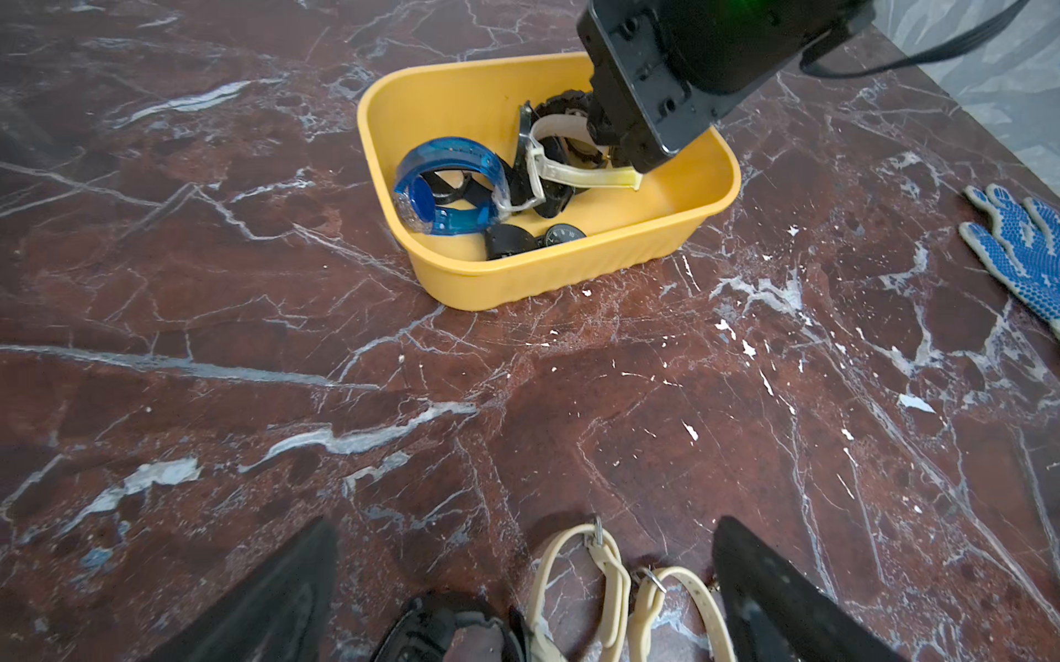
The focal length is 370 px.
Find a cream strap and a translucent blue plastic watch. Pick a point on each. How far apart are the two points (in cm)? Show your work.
Cream strap: pixel (653, 591), depth ≈ 18.6 cm
Translucent blue plastic watch: pixel (443, 153), depth ≈ 22.2 cm
Difference across the image ≈ 24.9 cm
Depth difference = 22.2 - 18.6 = 3.6 cm
Straight-line distance = sqrt(difference across the image^2 + depth difference^2) = sqrt(24.9^2 + 3.6^2) = 25.2 cm
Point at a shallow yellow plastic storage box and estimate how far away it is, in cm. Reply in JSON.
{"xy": [461, 100], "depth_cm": 27.9}
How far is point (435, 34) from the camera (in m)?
0.387
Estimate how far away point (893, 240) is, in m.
0.359
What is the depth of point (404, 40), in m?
0.376
